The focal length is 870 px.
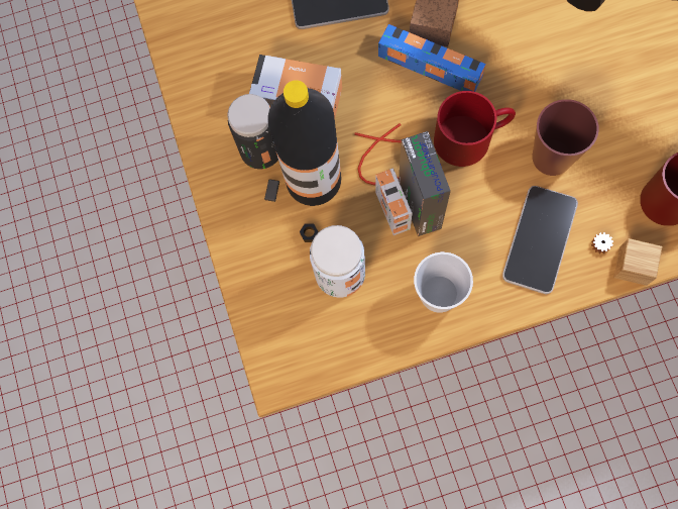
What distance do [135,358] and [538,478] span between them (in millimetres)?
959

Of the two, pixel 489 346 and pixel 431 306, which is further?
pixel 489 346

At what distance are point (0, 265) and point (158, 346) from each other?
1.495 feet

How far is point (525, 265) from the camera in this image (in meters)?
1.304

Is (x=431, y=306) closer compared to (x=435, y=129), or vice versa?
(x=431, y=306)

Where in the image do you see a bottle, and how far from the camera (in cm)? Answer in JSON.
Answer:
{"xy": [306, 143], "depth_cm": 112.3}

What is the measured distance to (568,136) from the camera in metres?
1.335

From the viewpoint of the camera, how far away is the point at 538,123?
4.099ft

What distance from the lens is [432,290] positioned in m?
1.304

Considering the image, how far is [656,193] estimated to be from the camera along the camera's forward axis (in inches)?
49.61

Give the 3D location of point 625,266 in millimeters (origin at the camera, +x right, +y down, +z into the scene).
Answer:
(411, 17, 1256)

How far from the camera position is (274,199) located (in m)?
1.349

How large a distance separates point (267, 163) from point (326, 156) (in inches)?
7.45

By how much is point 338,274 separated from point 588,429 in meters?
1.012

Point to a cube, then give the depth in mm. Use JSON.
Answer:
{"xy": [638, 262], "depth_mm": 1257}

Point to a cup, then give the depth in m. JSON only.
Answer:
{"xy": [563, 135], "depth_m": 1.341}

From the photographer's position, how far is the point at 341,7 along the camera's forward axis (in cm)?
143.3

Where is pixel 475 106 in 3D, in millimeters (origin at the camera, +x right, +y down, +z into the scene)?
(210, -227, 1334)

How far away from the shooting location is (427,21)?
1371mm
